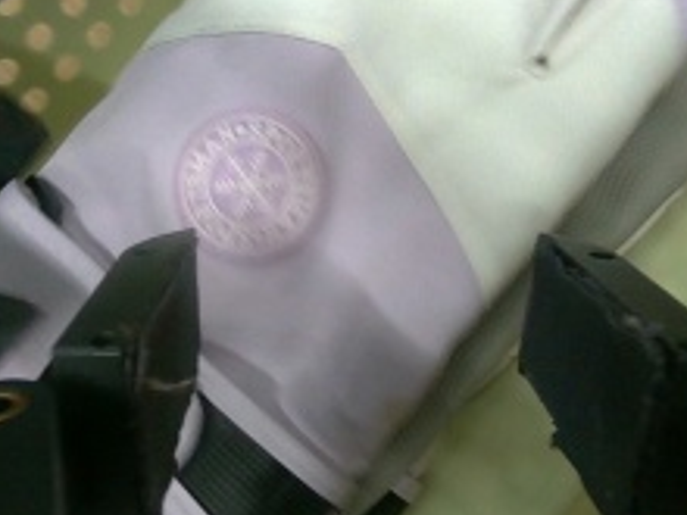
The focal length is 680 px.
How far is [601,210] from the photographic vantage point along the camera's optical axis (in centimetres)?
16.7

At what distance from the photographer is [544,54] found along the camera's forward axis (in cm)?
13.2

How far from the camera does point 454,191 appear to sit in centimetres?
12.9

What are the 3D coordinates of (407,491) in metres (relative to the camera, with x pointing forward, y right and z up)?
(0.164, 0.015, -0.056)

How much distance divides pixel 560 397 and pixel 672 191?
0.103m

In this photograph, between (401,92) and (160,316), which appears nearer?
(160,316)

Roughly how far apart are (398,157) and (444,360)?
0.130 feet

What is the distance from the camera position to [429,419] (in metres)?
0.142

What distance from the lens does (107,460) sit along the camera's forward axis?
2.78 inches

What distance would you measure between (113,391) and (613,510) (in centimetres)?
5.7

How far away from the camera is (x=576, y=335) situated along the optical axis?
8.6cm

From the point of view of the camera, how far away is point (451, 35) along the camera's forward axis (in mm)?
131

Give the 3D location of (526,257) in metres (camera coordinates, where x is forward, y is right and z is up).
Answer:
(0.133, 0.035, 0.000)

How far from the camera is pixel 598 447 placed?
0.267 feet

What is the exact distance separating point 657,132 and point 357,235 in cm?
8.8

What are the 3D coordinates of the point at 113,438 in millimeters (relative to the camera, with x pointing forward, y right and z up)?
(70, -24, -19)

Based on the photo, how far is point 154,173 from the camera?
13.2 centimetres

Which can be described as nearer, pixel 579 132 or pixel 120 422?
pixel 120 422

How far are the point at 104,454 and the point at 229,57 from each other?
8.7 centimetres

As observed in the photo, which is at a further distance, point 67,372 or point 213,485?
point 213,485

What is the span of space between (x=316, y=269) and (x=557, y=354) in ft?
0.165
